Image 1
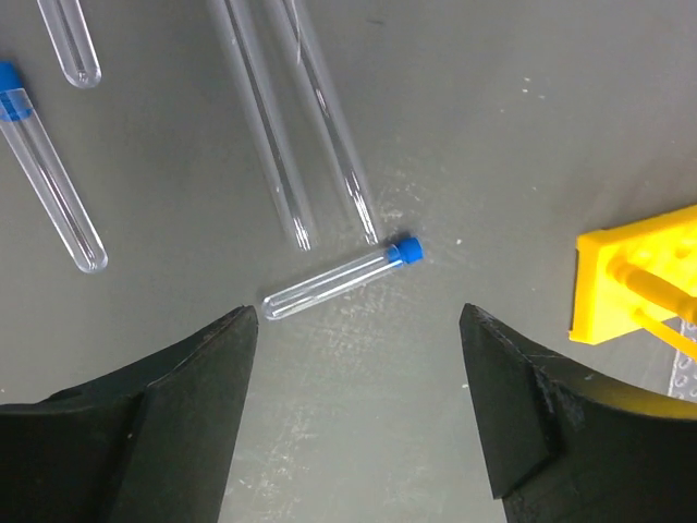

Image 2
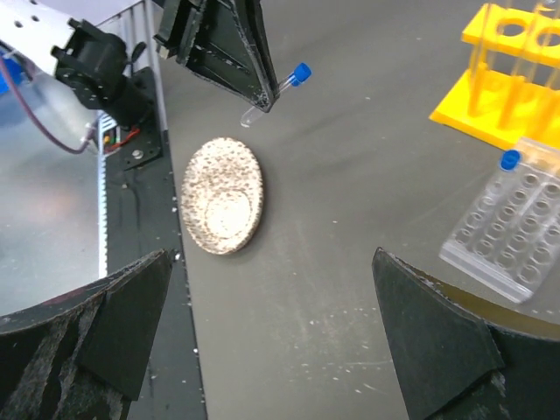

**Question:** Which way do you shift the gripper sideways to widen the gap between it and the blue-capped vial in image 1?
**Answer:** Right

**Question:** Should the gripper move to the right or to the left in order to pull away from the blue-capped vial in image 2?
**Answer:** Left

